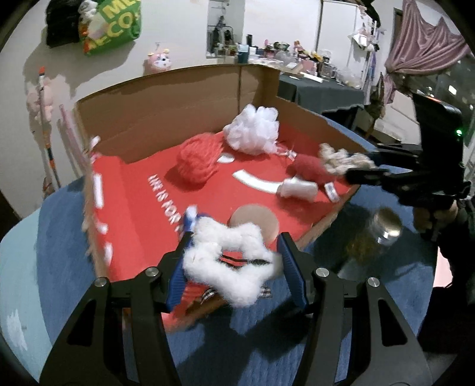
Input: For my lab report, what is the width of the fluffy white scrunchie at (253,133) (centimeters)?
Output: 8.9
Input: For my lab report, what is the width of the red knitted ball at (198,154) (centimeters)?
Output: 5.2
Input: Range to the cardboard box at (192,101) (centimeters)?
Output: 27.6
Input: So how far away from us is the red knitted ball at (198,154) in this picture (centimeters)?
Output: 22.3
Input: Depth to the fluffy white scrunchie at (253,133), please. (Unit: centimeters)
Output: 27.4
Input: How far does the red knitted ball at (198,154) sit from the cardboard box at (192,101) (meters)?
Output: 0.121
